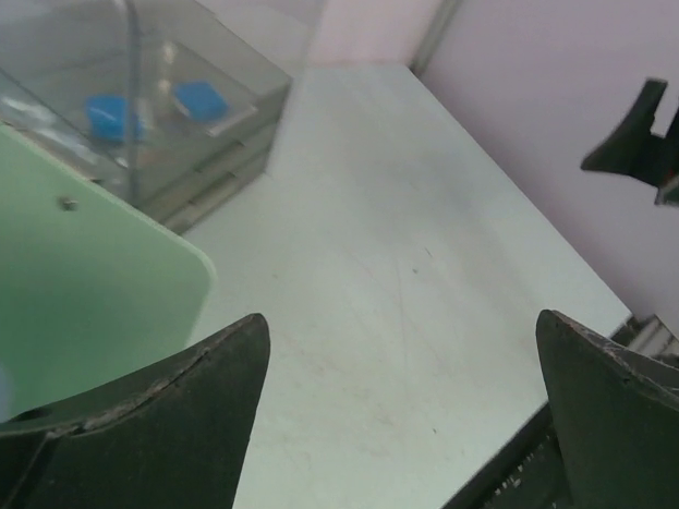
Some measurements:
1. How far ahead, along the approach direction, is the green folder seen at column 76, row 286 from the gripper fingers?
Approximately 4.8 cm.
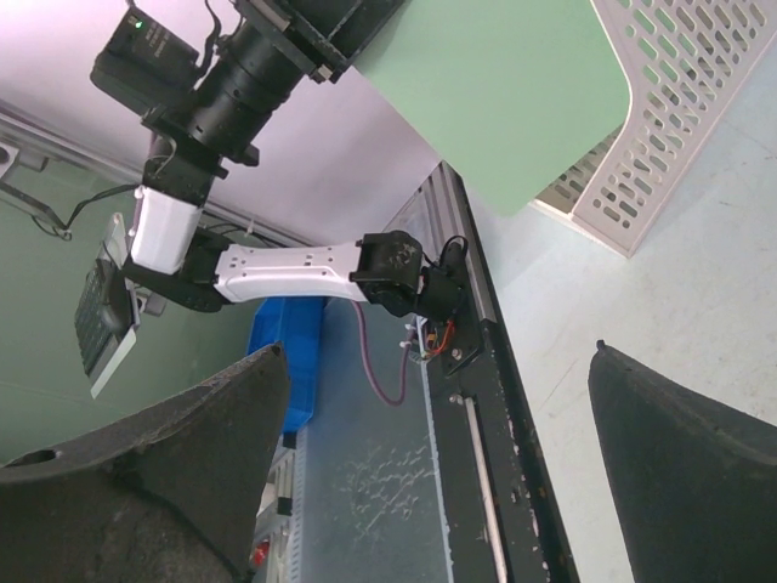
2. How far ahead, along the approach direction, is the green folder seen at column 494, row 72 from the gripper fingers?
Approximately 33.5 cm.
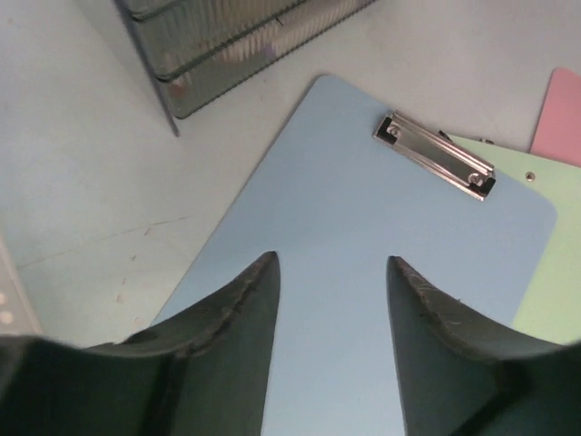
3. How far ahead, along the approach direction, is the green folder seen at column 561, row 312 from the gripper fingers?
Approximately 5.1 cm.
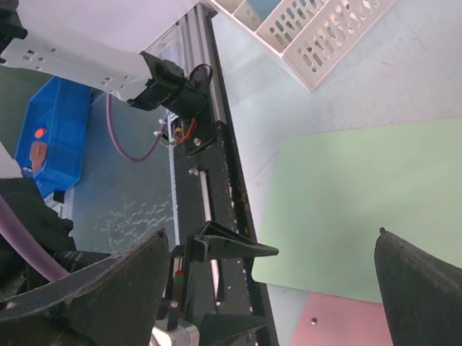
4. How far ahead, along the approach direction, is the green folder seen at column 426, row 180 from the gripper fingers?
Approximately 18.6 cm.
